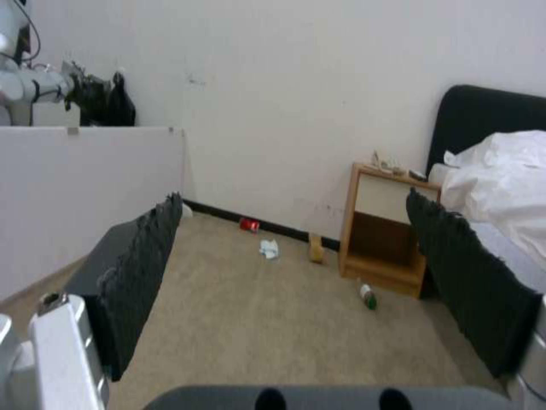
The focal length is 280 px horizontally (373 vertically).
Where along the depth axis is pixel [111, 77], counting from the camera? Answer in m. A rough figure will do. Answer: 1.80 m from the camera.
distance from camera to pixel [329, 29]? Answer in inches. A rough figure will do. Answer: I'd say 59 in.
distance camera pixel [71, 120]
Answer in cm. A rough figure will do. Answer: Depth: 186 cm.
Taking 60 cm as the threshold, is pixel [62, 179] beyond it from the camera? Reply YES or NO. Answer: YES
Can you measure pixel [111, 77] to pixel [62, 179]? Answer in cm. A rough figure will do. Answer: My estimate is 111 cm.
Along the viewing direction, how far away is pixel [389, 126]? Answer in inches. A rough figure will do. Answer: It's 60 in away.
